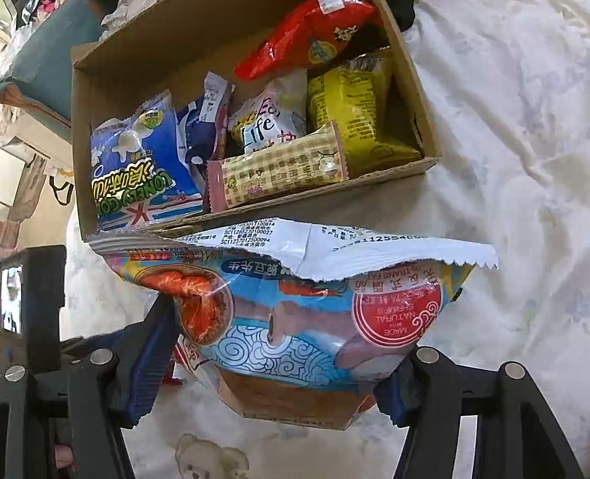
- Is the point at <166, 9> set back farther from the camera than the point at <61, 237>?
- No
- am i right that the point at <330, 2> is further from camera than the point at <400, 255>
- Yes
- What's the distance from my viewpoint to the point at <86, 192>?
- 24.0 cm
